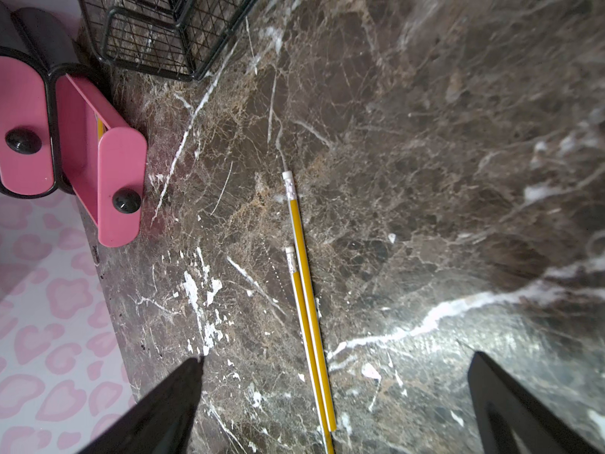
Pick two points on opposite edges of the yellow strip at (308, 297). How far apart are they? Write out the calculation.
Physical size ≈ 17.1 cm
Edge pixels: (292, 200), (332, 431)
Size in the image = √((332 - 292)² + (431 - 200)²) = 234 px
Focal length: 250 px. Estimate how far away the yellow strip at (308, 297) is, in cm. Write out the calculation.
Depth = focal length × physical size / size in the image = 250 × 17.1 / 234 = 18.3 cm
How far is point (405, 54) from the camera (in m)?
0.128
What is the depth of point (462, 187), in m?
0.123
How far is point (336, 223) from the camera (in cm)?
17.0
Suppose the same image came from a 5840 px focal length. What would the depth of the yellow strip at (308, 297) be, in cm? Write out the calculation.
Depth = focal length × physical size / size in the image = 5840 × 17.1 / 234 = 426.8 cm
